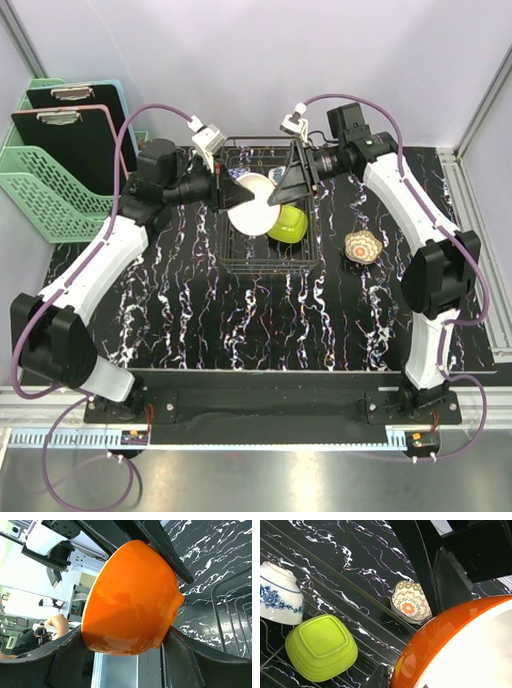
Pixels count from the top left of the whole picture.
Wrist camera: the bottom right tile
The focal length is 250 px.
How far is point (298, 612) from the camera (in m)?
0.37
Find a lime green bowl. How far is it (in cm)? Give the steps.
Pixel: (321, 647)
Endpoints: (293, 665), (348, 631)
Span in pixels = √((348 − 293)² + (665 − 631)²) = 65 px
Actual span ≈ 9.5 cm
Depth = focal length × actual span ÷ span in pixels = 250 × 9.5 ÷ 65 = 36.5 cm
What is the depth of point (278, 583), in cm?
33.8
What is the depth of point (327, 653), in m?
0.36
